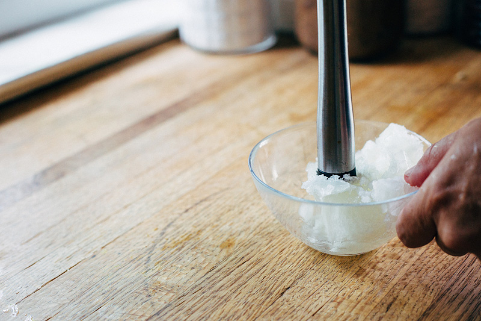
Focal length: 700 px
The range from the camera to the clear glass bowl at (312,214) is 495 millimeters.
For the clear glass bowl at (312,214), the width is 120 millimeters.
